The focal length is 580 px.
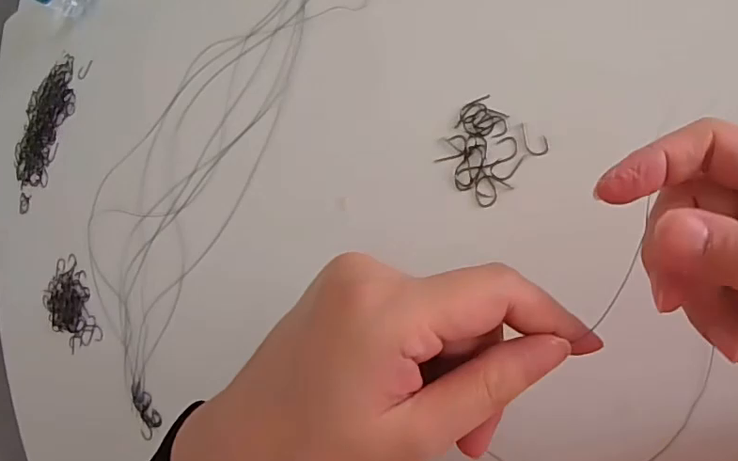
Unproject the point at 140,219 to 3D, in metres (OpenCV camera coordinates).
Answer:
(-0.183, -0.004, 0.431)

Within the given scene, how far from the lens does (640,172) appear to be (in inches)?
6.61

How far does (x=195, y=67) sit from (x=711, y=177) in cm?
37.0

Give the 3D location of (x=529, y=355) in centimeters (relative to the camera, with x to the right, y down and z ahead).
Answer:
(4.9, 4.0, 17.5)

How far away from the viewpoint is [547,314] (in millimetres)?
175

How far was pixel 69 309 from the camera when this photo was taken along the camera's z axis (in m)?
0.447

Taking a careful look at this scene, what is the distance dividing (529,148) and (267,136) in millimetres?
178

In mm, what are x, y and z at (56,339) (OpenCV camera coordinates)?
(-288, 100, 457)

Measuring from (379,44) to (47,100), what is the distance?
35.4 cm

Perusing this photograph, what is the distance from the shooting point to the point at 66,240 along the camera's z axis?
0.463m

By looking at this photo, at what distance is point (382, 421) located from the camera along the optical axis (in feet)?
0.551

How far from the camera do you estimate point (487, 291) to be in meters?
0.170

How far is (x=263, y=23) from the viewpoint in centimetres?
39.9

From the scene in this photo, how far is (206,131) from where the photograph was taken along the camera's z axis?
1.351ft

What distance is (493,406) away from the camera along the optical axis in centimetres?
17.4
